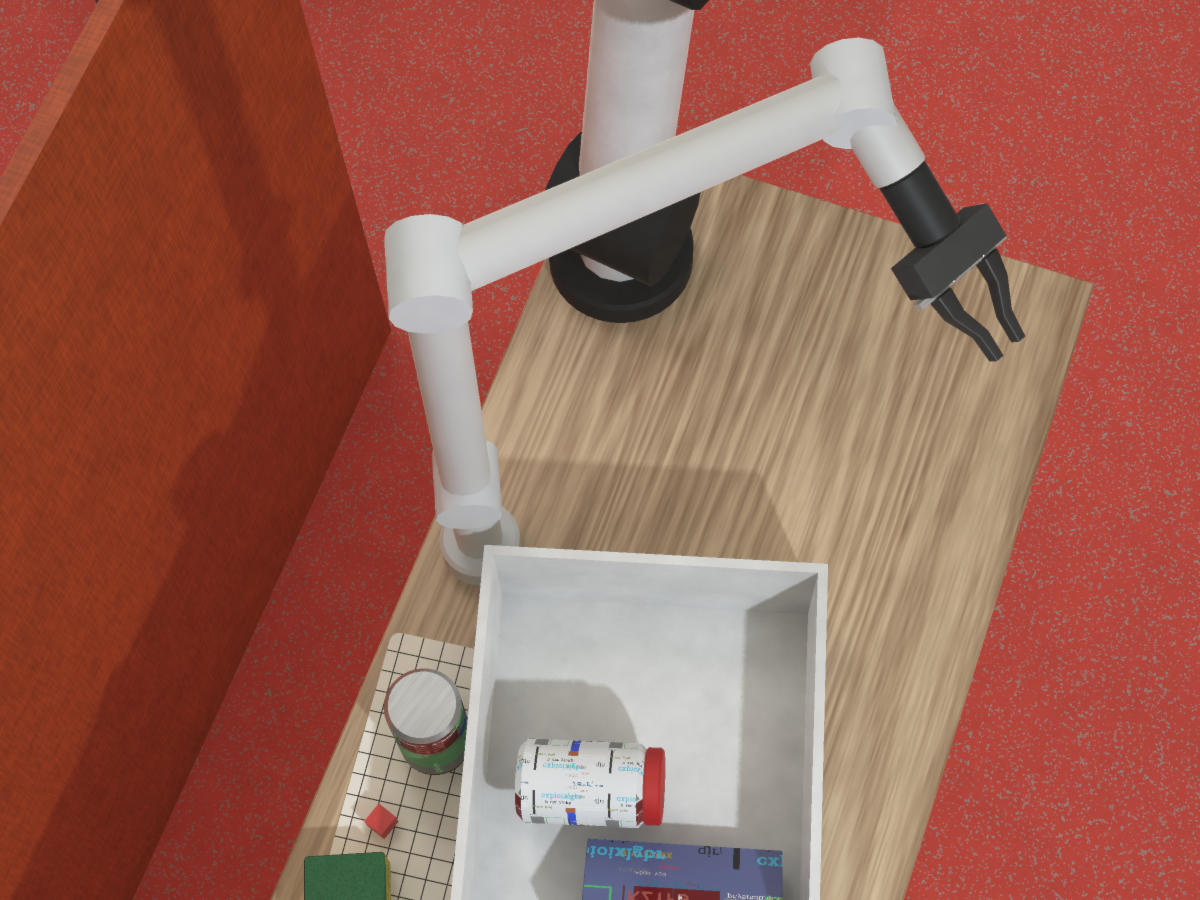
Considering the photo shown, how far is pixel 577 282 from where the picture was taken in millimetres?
1921

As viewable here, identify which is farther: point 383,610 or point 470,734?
point 383,610

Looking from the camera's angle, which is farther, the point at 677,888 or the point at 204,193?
the point at 204,193

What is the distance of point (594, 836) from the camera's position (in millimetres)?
1745

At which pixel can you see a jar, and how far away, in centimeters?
(590, 783), 165.9 centimeters

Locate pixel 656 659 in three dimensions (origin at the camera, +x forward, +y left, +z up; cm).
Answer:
(180.6, -5.2, -19.2)

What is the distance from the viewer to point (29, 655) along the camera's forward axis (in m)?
1.903

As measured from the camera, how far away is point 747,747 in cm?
177.2

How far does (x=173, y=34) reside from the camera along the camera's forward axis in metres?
1.767

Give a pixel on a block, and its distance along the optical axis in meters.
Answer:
[381,821], 1.737 meters

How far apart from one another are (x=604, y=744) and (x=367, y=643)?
36.81 inches

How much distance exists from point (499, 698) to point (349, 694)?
788 millimetres

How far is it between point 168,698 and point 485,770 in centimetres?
70.9

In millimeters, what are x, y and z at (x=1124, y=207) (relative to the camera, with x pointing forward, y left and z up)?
(2789, -741, 343)

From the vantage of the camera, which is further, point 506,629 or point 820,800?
point 506,629

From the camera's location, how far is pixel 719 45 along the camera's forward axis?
2909mm

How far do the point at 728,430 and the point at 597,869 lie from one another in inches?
17.68

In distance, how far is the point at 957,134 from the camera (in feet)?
9.321

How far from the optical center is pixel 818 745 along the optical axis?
1.653 m
